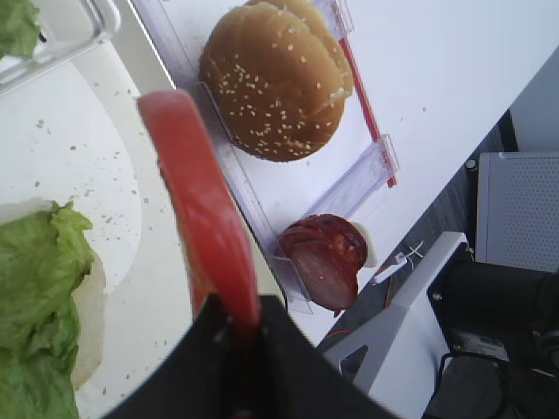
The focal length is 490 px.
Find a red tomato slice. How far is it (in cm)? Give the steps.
Position in the image: (196, 196)
Opposite edges: (171, 90), (238, 338)
Size in pixels = √((238 − 171)² + (338 − 90)²) = 257 px
True size ≈ 5.8 cm
Depth = focal length × true size ÷ size in pixels = 490 × 5.8 ÷ 257 = 11.1 cm
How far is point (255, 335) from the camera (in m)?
0.101
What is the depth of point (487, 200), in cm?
184.4
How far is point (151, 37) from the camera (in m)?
0.271
